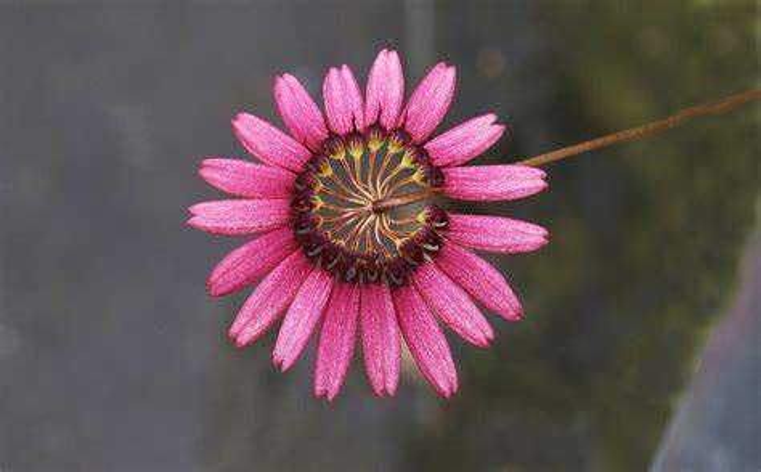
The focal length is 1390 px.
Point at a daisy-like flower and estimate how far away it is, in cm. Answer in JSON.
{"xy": [365, 227], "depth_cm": 19.4}
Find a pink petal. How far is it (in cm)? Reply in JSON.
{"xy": [336, 341], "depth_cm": 18.8}
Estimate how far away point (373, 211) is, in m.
0.19
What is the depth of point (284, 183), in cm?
19.0
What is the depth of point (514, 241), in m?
0.18
